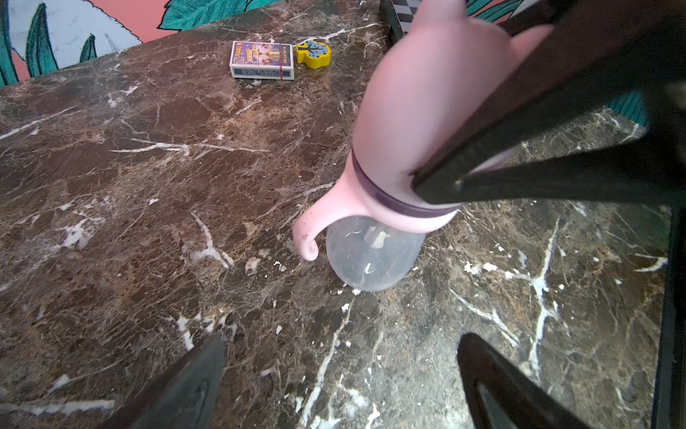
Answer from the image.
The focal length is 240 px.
Depth order question: does the card box near (261,60) come after the pale pink collar near (408,219) going away from the camera? Write 1 for yes and 0 for no.
=> 1
Is it the surface at (189,283) or the yellow clock-shaped toy near (313,55) that's farther from the camera?
=> yellow clock-shaped toy near (313,55)
Less than 20 centimetres from the camera: is that where the surface at (246,195) is? Write 1 for yes and 0 for no.
=> 0
Tell me which of the surface at (179,98) and the surface at (608,66) is more distant from the lens.
=> surface at (179,98)
